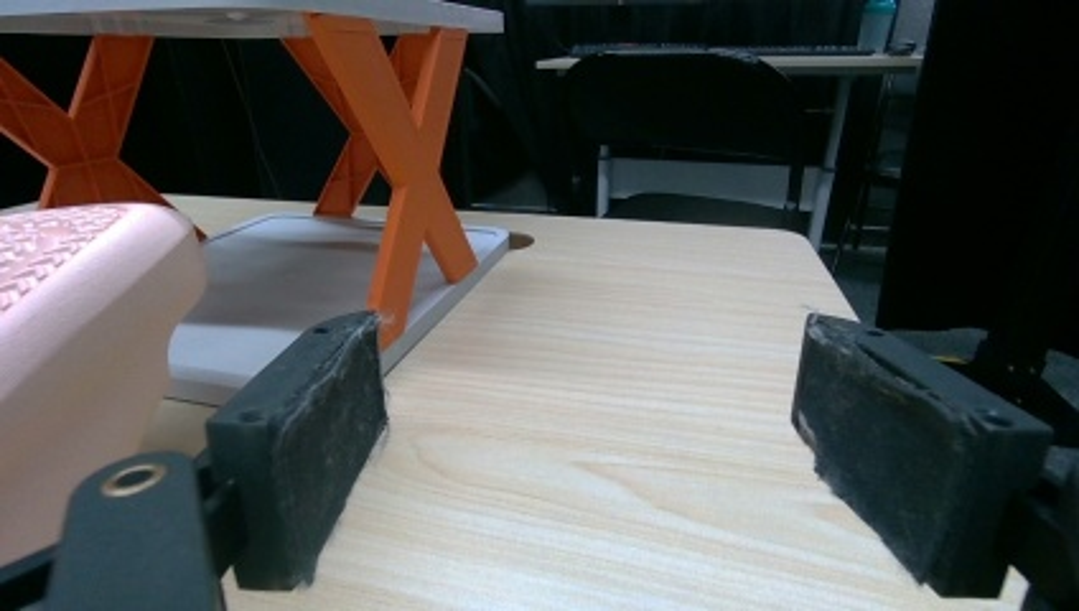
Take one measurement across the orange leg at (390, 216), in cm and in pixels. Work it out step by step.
True span ≈ 13.6 cm
Opposite edges: (382, 46), (396, 336)
Span in the image = √((396 − 382)² + (336 − 46)²) = 290 px
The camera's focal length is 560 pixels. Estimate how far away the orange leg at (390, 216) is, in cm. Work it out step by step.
Depth = focal length × true span / span in the image = 560 × 13.6 / 290 = 26.3 cm
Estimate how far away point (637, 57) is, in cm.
92.8
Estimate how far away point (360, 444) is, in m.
0.088
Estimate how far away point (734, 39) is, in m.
1.927
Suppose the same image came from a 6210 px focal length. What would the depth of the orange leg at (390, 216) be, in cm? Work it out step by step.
Depth = focal length × true span / span in the image = 6210 × 13.6 / 290 = 291.2 cm
